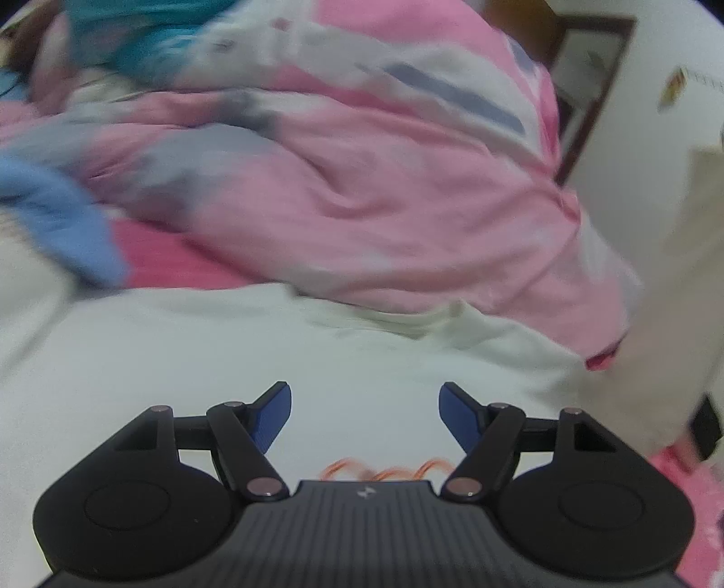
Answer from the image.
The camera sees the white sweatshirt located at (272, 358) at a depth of 24.7 centimeters.
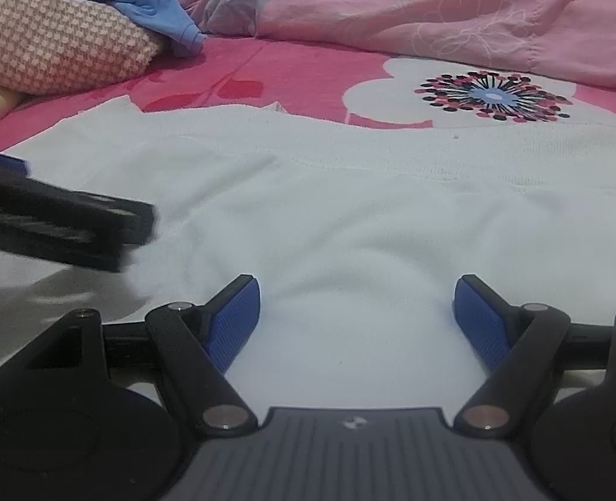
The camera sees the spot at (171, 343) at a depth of 8.7 centimeters.
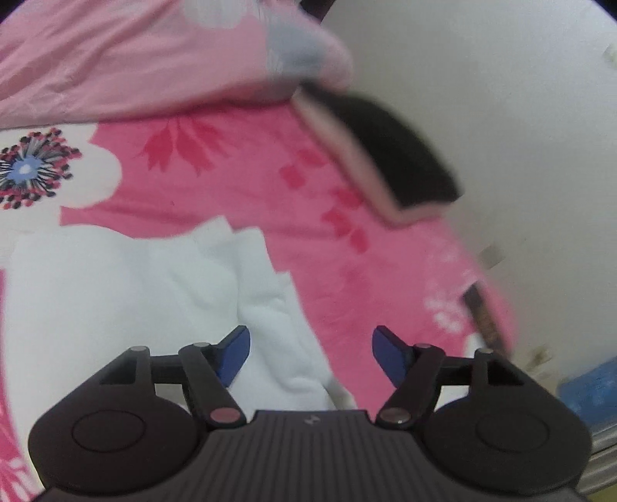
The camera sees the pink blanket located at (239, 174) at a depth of 32.1 centimeters.
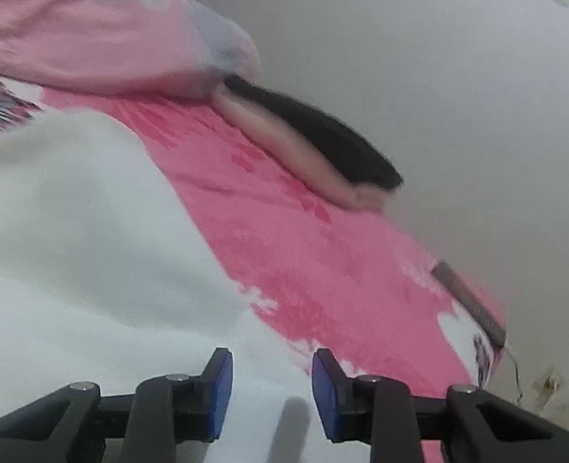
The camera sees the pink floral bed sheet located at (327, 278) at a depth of 39.3 centimeters.
